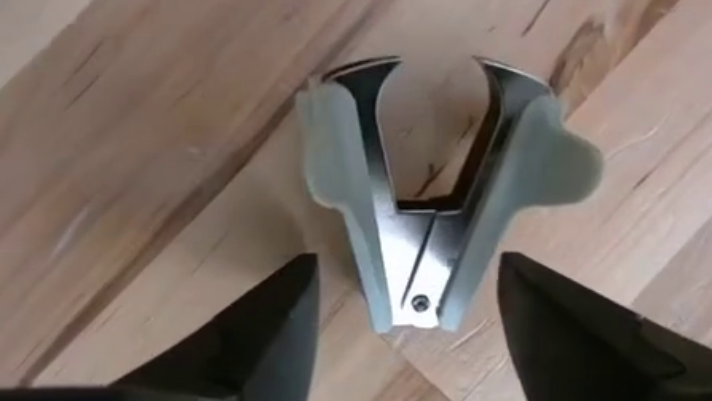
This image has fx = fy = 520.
Q: Along the viewing direction, how far away is the point at (72, 321)? Tell me briefly.
A: I'd estimate 109 millimeters.
Q: Could you estimate how far the point at (122, 350) is from the camera? Tell me briefly.
A: 110 millimeters, roughly.
Q: Roughly how far is the point at (299, 15) from the point at (537, 366) in the actual scene? Tell me briefly.
A: Best guess: 82 millimeters.
Q: how much deeper in the frame is the point at (45, 211) than the point at (276, 296)
Tell me briefly.
A: I'd say 22 millimeters.
Q: From where the camera is, is the point at (336, 230) the more distant one compared to the point at (537, 366)? Yes or no?
A: Yes
Q: If I'm looking through this camera, how far away is the point at (299, 15)? Tell me briefly.
A: I'd say 108 millimeters.
